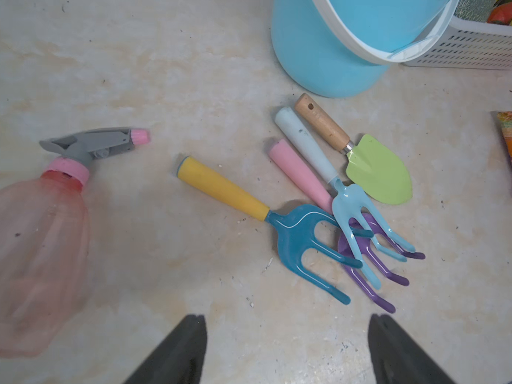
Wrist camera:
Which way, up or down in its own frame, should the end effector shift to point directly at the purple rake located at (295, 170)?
In the gripper's own frame, the vertical direction toward the purple rake located at (295, 170) is down.
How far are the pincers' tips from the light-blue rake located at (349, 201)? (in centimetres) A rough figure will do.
Distance is 21 cm.
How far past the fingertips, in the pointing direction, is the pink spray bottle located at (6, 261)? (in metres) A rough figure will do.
Looks like 0.05 m.
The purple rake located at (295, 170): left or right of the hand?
right
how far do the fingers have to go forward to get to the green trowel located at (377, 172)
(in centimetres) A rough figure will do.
23 cm in the pointing direction.
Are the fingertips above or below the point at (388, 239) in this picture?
In the picture, the fingertips are below the point at (388, 239).
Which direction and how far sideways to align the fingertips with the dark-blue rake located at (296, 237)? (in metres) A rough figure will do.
Close to 0.02 m to the right.
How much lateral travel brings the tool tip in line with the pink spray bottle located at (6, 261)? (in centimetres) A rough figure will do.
It comes to 17 cm to the left.
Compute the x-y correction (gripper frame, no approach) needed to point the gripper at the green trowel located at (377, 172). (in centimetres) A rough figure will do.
Move 13 cm to the right and 5 cm down.
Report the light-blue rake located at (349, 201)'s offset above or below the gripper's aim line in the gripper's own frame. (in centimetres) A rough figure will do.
You'd move 6 cm down.
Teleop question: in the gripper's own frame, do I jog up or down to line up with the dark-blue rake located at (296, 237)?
You'd move down.
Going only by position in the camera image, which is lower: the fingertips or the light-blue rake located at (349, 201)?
The fingertips are lower in the camera image.
